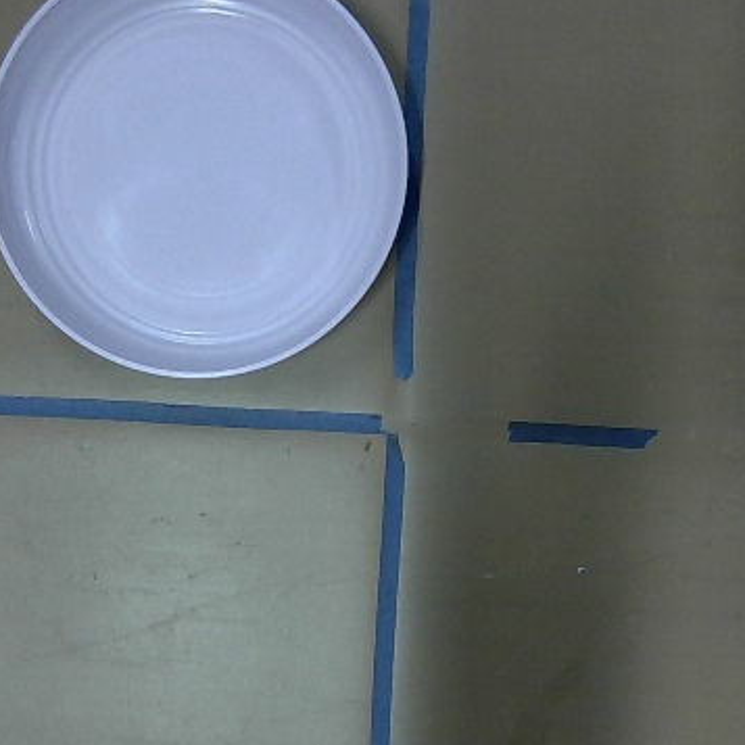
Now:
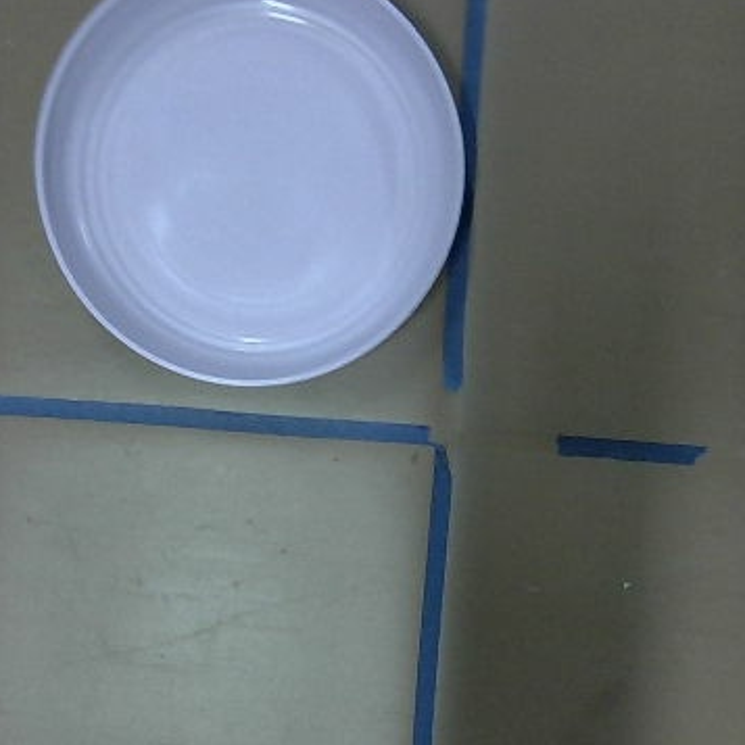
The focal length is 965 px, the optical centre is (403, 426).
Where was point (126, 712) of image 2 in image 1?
[84, 708]
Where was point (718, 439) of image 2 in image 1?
[668, 422]
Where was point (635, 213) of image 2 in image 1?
[580, 200]
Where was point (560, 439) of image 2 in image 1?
[511, 425]
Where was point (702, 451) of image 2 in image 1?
[652, 434]
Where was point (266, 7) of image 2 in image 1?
[210, 4]
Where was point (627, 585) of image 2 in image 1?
[581, 570]
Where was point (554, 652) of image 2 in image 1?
[510, 638]
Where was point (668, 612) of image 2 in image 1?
[623, 596]
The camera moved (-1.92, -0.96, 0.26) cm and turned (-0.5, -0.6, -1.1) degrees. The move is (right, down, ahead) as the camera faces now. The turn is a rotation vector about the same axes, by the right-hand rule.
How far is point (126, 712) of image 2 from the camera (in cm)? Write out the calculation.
Same point in image 1: (84, 708)
Lens distortion: small
Corrected for the turn = (84, 708) rotated by (0.5, 0.6, 1.1) degrees = (91, 692)
Parallax in x = 91 − 126 = -35 px
Pixels from centre = 91 − 403 = -312 px
Depth = (focal length × move right − pixels from centre × move ahead) ÷ parallax = (965 × (-1.92) − (-312) × 0.26) ÷ (-35) = (-1852.8 − (-81.12)) ÷ (-35) = -1771.68 ÷ (-35) = 50.6 cm
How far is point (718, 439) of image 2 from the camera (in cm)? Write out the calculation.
Same point in image 1: (668, 422)
Lens distortion: small
Corrected for the turn = (668, 422) rotated by (0.5, 0.6, 1.1) degrees = (679, 419)
Parallax in x = 679 − 718 = -39 px
Pixels from centre = 679 − 403 = 276 px
Depth = (focal length × move right − pixels from centre × move ahead) ÷ parallax = (965 × (-1.92) − 276 × 0.26) ÷ (-39) = (-1852.8 − 71.76) ÷ (-39) = -1924.56 ÷ (-39) = 49.3 cm
